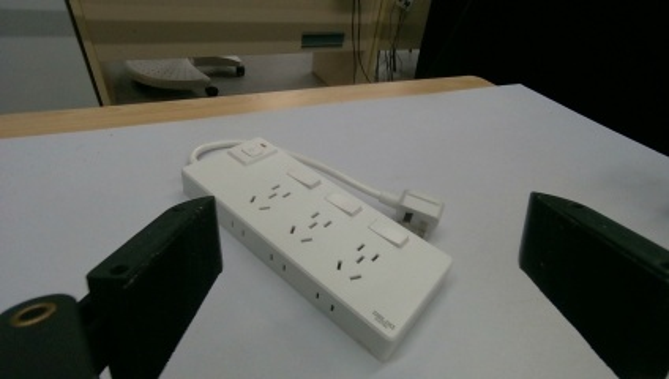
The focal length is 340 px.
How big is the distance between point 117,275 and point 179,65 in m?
1.963

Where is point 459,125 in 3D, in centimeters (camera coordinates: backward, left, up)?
(-47.6, -17.4, 8.9)

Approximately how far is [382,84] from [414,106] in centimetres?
12.8

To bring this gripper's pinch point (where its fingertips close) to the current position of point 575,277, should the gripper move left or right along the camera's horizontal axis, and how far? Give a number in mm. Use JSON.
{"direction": "right", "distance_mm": 46}

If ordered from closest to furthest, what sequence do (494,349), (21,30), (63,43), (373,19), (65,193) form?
(494,349), (65,193), (21,30), (63,43), (373,19)

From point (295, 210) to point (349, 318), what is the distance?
0.092 meters

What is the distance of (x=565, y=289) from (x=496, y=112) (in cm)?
50.8

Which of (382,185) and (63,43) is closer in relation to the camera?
(382,185)

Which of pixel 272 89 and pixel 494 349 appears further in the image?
pixel 272 89

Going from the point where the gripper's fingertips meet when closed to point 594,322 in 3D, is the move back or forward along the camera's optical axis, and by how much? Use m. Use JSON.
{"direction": "back", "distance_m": 0.039}

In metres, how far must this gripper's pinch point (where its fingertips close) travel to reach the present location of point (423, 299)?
0.130

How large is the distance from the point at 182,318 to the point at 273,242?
0.522 feet

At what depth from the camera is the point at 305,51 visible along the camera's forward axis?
153.2 cm

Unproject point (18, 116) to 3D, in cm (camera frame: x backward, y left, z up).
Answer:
(-39.0, 36.3, 8.4)

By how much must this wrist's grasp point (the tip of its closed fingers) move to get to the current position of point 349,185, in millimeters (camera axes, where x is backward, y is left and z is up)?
(-198, -4, 11)

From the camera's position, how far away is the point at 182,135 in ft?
1.204

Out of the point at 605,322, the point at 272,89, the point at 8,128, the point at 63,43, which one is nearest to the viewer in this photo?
the point at 605,322

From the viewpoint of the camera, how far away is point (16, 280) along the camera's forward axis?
0.218m

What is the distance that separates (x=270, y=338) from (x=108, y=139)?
272 mm

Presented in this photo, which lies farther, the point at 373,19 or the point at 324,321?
the point at 373,19

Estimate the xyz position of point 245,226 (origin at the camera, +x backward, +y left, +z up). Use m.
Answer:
(-0.249, 0.065, -0.027)

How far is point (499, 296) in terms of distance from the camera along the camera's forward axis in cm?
25.6

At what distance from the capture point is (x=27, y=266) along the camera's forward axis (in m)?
0.226

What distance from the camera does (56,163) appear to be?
0.307 meters

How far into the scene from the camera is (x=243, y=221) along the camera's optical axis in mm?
249

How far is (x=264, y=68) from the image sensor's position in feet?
7.206

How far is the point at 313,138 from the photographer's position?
1.304 ft
